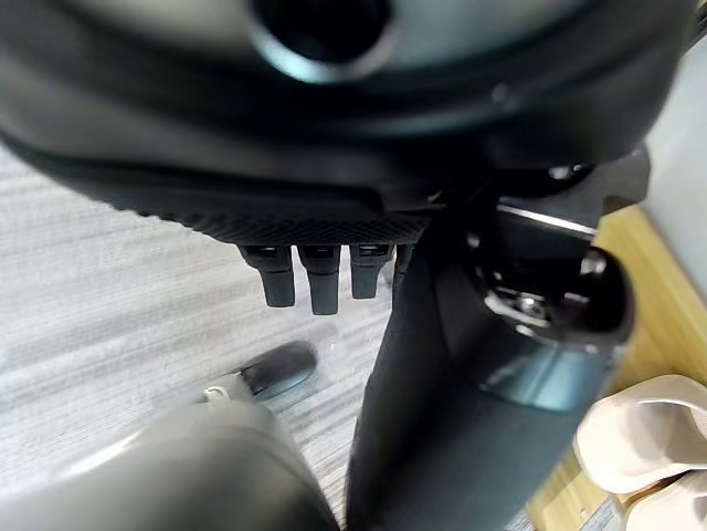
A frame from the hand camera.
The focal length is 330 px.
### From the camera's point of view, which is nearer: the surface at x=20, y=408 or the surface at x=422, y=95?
surface at x=422, y=95

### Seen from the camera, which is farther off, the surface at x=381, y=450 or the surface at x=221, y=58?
surface at x=381, y=450

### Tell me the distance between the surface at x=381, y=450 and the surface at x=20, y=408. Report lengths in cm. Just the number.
63.9

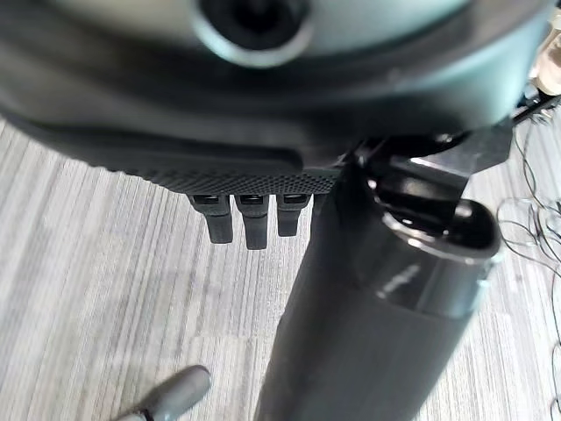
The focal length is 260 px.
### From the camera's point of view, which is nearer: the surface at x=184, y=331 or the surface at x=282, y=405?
surface at x=282, y=405

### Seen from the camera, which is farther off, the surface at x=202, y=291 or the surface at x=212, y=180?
surface at x=202, y=291

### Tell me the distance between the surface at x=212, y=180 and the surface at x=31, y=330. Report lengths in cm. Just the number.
68.3

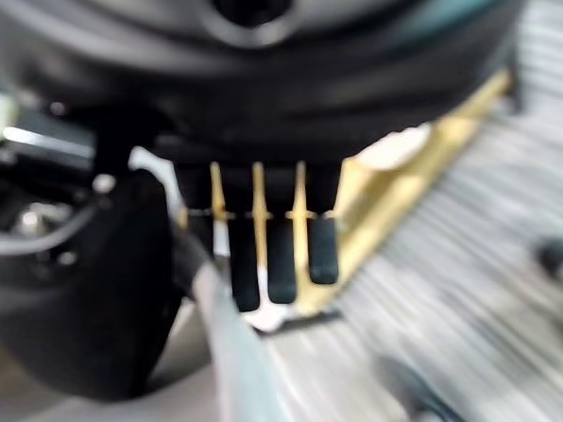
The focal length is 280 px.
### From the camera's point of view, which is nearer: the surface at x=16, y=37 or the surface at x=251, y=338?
surface at x=16, y=37

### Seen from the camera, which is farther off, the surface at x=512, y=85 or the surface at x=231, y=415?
surface at x=512, y=85

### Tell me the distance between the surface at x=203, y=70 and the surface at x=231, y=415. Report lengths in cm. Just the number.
6.8

